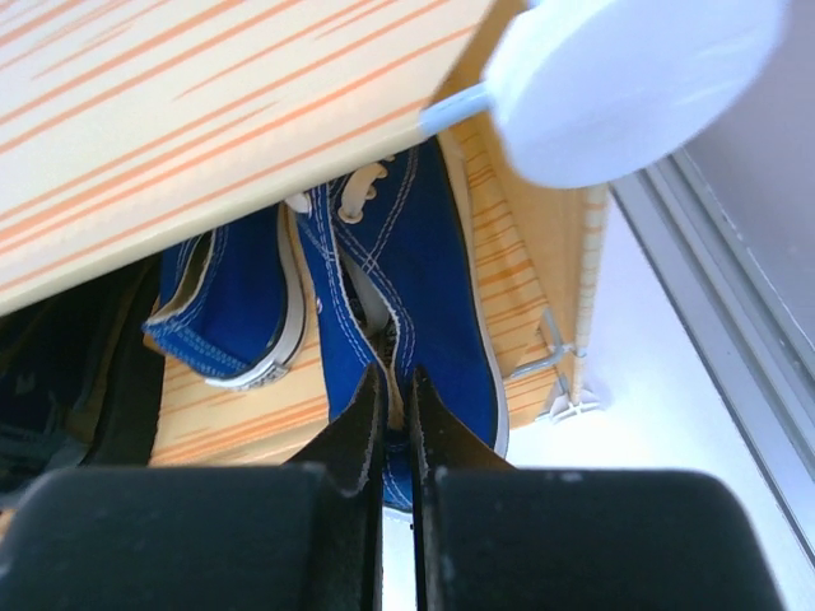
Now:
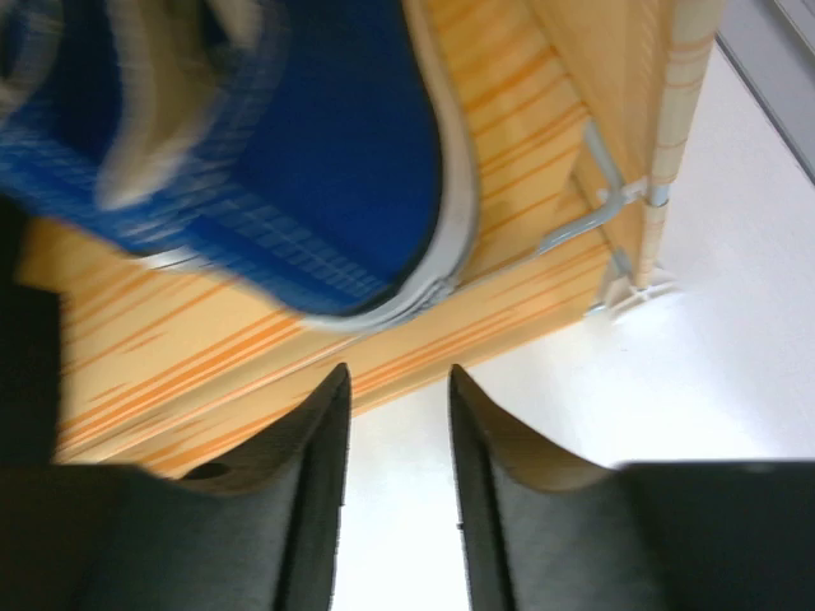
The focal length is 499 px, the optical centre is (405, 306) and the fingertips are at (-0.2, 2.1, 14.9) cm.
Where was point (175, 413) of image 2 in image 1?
[250, 452]
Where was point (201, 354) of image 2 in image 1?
[263, 417]
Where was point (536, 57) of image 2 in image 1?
[521, 264]
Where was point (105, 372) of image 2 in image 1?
[189, 419]
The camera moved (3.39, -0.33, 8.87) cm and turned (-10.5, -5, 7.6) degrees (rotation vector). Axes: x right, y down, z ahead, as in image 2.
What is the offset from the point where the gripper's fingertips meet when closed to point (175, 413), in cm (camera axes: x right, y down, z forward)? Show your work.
Match in image 1: (250, 452)
Lens distortion: small
With the camera's turn undone = (250, 452) rotated by (10.5, 5, -7.6) degrees = (315, 370)
Shift in x = 315 − 175 = 140 px
Pixels from centre = 315 − 405 = -90 px
Depth = (focal length × move right − pixels from centre × move ahead) ÷ shift = (499 × 3.39 − (-90) × 8.87) ÷ 140 = (1691.61 − (-798.3)) ÷ 140 = 2489.91 ÷ 140 = 17.8 cm
Right of the camera = (x − centre x) × depth ÷ focal length = (175 − 405) × 17.8 ÷ 499 = -8.2 cm
Down from the camera = (y − centre y) × depth ÷ focal length = (413 − 306) × 17.8 ÷ 499 = 3.8 cm
Offset = (right, down, depth) − fingertips = (-8.2, 3.8, 17.8) − (-0.2, 2.1, 14.9) = (-8.0, 1.7, 2.9) cm
Would the fingertips close on that exact spot? no
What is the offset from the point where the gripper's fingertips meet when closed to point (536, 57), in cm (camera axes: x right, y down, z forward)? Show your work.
Match in image 1: (521, 264)
Lens distortion: small
With the camera's turn undone = (521, 264) rotated by (10.5, 5, -7.6) degrees = (560, 148)
Shift in y = 148 − 57 = 91 px
Pixels from centre = 148 − 306 = -158 px
Depth = (focal length × move down − pixels from centre × move ahead) ÷ shift = (499 × (-0.33) − (-158) × 8.87) ÷ 91 = (-164.67 − (-1401.46)) ÷ 91 = 1236.79 ÷ 91 = 13.6 cm
Right of the camera = (x − centre x) × depth ÷ focal length = (536 − 405) × 13.6 ÷ 499 = 3.6 cm
Down from the camera = (y − centre y) × depth ÷ focal length = (57 − 306) × 13.6 ÷ 499 = -6.8 cm
Offset = (right, down, depth) − fingertips = (3.6, -6.8, 13.6) − (-0.2, 2.1, 14.9) = (3.8, -8.9, -1.3) cm
Would the fingertips close on that exact spot? no
